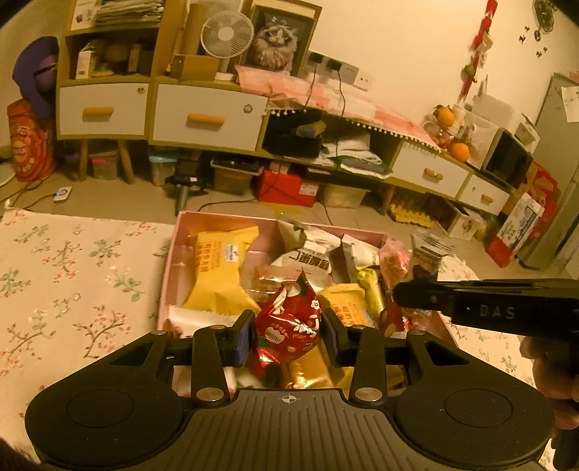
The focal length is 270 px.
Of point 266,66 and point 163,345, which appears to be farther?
point 266,66

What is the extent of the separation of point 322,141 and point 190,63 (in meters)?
0.564

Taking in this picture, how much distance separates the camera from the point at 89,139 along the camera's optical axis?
718 mm

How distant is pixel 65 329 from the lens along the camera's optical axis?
16.3cm

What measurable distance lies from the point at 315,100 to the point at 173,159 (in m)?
0.521

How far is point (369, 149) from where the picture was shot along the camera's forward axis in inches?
41.98

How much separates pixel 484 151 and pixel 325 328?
54.78 inches

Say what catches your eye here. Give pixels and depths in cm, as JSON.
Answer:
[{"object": "crinkly red foil snack packet", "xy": [287, 328], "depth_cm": 12.3}]

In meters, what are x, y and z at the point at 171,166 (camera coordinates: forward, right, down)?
(0.860, -0.423, -0.294)

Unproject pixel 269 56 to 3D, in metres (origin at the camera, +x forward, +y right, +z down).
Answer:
(0.860, -0.085, -0.759)

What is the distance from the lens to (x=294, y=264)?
9.86 inches

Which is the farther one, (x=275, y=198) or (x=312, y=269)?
(x=275, y=198)

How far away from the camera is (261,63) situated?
2.885 ft

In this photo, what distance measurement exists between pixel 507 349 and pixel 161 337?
0.439 m

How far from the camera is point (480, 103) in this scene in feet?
3.312

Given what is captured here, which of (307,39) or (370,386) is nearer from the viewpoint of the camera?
(370,386)

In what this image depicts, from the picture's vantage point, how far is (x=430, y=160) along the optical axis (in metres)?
1.015

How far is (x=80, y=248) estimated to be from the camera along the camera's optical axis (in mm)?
228
